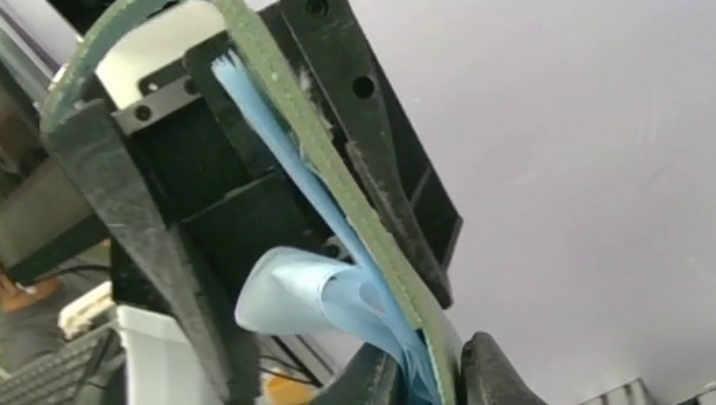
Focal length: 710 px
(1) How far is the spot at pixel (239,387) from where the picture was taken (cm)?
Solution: 20.3
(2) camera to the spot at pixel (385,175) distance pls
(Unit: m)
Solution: 0.225
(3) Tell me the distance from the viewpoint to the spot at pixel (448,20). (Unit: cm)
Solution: 63.3
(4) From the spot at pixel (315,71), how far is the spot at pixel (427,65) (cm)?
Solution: 42.4
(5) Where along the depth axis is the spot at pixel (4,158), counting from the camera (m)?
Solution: 0.645
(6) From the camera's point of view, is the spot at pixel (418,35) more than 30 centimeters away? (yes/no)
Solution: Yes.
